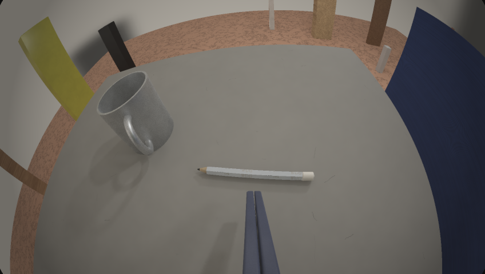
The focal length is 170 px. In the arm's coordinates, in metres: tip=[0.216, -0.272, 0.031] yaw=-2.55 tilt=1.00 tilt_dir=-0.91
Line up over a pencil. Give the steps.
Pencil: at (258, 173)
Spot straight below the gripper: (255, 201)
Gap right in the image ≈ 0.006 m
Gap up in the image ≈ 0.030 m
Image right, in the arm's axes = (cos(yaw), sin(yaw)) = (cos(-2.55), sin(-2.55)) = (-0.830, -0.558)
Image up, in the arm's axes = (-sin(yaw), cos(yaw)) = (0.558, -0.830)
Move = gap right × image right + gap up × image up = 0.006 × (-0.830, -0.558) + 0.030 × (0.558, -0.830) = (0.012, -0.028) m
Target = tip + move = (0.216, -0.272) + (0.012, -0.028) = (0.228, -0.300) m
Distance to move = √(0.012² + (-0.028)²) = 0.030 m
Lined up before moving (within 0.02 m)? 0.030 ≥ 0.02, so no
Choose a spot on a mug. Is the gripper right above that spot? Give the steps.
Mug: at (138, 110)
Spot straight below the gripper: (255, 201)
Gap right in the image ≈ -0.137 m
Gap up in the image ≈ 0.087 m
Image right, in the arm's axes = (cos(yaw), sin(yaw)) = (cos(-2.55), sin(-2.55)) = (-0.830, -0.558)
Image up, in the arm's axes = (-sin(yaw), cos(yaw)) = (0.558, -0.830)
Move = gap right × image right + gap up × image up = -0.137 × (-0.830, -0.558) + 0.087 × (0.558, -0.830) = (0.162, 0.004) m
Target = tip + move = (0.216, -0.272) + (0.162, 0.004) = (0.378, -0.268) m
Distance to move = √(0.162² + 0.004²) = 0.162 m
Lined up (within 0.02 m)? 0.162 ≥ 0.02, so no
